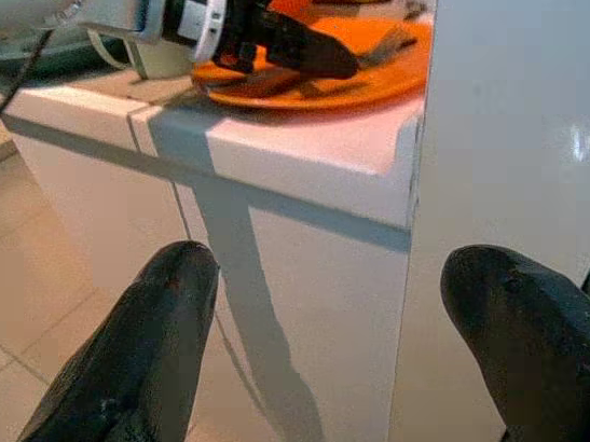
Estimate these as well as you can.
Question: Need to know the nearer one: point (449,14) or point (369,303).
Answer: Point (449,14) is closer.

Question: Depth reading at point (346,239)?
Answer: The camera is 30 cm from point (346,239).

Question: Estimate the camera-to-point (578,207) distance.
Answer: 18 cm from the camera.

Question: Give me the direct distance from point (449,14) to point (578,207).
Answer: 10 cm

